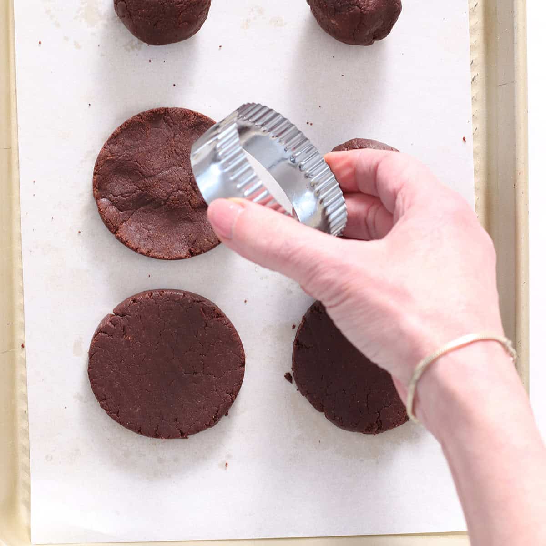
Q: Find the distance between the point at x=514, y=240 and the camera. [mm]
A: 439 mm.
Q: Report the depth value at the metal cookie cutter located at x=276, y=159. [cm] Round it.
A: It's roughly 39 cm from the lens.
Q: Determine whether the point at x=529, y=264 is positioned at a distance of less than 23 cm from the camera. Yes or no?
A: No
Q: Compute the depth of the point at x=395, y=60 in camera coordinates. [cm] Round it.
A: Somewhere near 44 cm.
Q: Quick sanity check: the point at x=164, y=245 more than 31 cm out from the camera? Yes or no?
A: Yes
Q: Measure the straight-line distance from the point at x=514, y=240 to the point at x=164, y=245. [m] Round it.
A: Roughly 0.17 m in a straight line.
